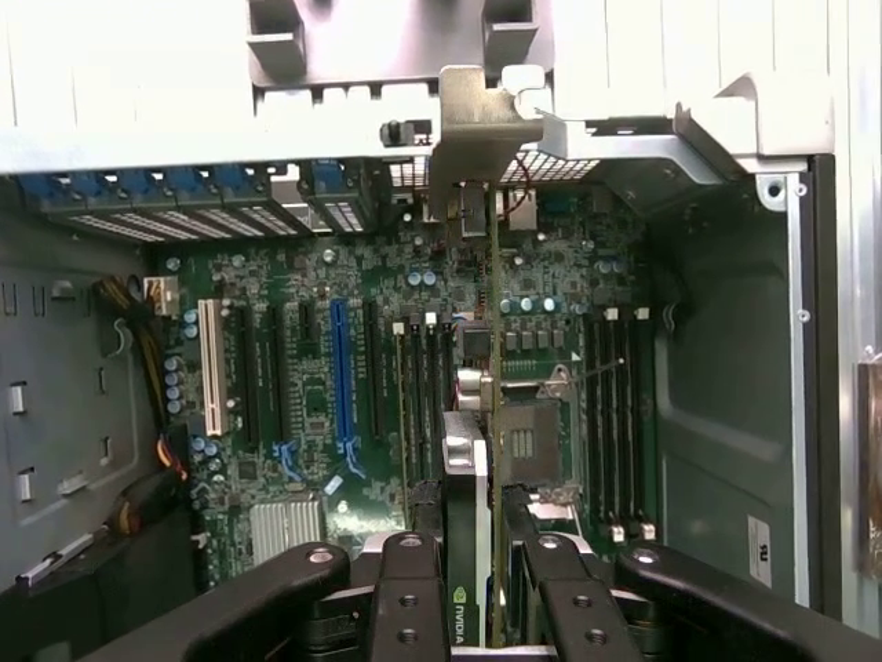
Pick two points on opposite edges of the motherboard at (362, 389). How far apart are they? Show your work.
Physical size ≈ 31.4 cm
Endpoints: (169, 408), (650, 362)
Apparent size = √((650 - 169)² + (408 - 362)²) = 483 px
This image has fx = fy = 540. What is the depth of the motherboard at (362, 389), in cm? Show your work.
Depth = focal length × physical size / apparent size = 540 × 31.4 / 483 = 35.1 cm
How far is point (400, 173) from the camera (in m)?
0.287
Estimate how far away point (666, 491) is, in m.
0.358
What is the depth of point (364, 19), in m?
0.363
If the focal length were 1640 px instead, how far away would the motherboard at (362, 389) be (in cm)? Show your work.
Depth = focal length × physical size / apparent size = 1640 × 31.4 / 483 = 106.6 cm
